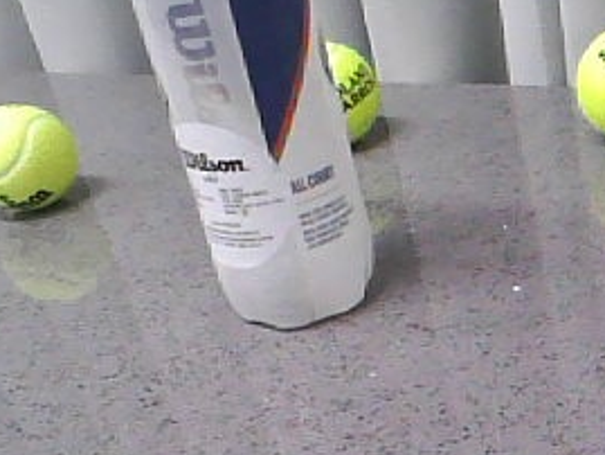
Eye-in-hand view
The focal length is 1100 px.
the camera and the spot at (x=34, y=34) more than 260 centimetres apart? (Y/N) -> N
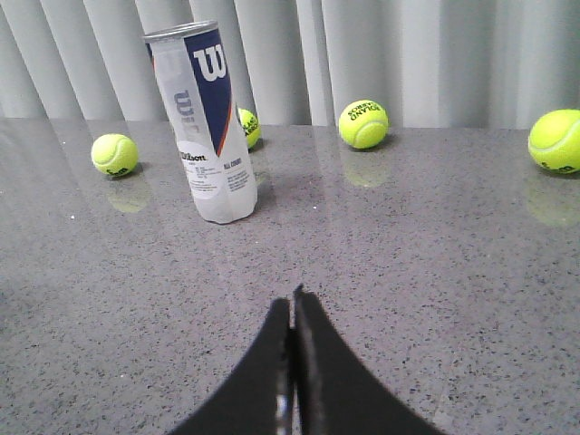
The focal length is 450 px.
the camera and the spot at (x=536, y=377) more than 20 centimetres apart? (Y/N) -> Y
